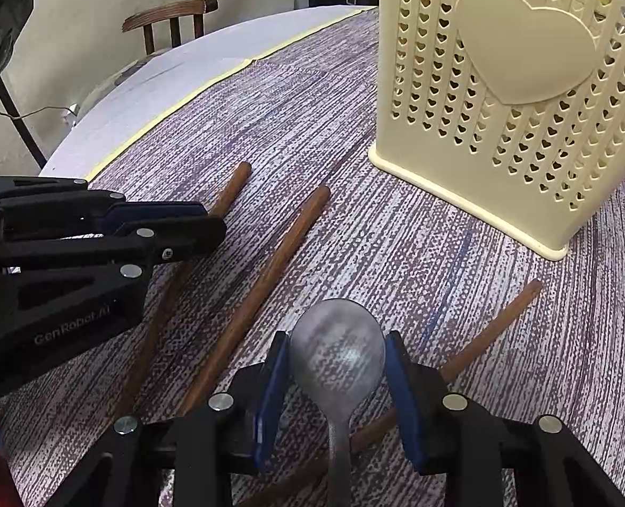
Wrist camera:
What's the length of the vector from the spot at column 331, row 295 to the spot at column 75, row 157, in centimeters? The distance is about 25.8 centimeters.
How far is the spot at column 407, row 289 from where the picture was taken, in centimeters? Close to 14.1 centimeters.
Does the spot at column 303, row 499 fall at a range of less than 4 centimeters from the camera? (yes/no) No
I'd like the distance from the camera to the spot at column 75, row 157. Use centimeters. The depth is 22.6 centimeters.
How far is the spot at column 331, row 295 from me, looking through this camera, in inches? Around 5.5 inches.
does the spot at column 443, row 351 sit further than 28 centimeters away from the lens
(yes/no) No
